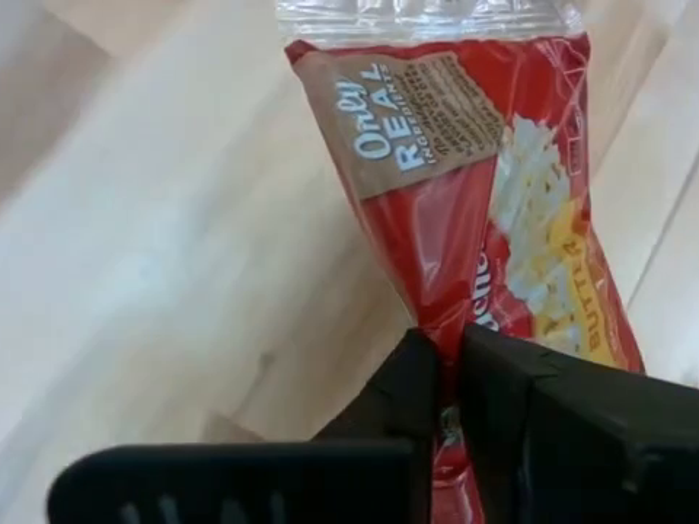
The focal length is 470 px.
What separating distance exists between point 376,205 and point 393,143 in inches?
0.61

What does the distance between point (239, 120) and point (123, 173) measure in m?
0.050

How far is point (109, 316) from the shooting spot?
0.187m

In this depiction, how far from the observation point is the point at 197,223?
0.198m

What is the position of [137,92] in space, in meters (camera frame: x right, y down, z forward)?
(-0.083, -0.067, 0.196)

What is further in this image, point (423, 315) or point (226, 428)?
point (226, 428)

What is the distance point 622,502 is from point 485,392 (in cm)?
3.3

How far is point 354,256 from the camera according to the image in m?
0.209

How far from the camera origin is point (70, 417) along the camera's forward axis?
180 mm

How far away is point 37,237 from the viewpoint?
18.7cm

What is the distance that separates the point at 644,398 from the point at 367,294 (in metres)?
0.155

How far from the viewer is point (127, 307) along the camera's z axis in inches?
7.44

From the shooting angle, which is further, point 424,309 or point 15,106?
point 15,106

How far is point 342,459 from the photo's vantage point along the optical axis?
0.118ft

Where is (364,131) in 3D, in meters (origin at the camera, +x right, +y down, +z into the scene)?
(0.004, -0.029, 0.107)

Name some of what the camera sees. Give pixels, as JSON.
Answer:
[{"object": "popcorn bag", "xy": [490, 204]}]

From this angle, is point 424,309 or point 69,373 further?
point 69,373

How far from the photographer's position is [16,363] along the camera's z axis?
0.589 ft
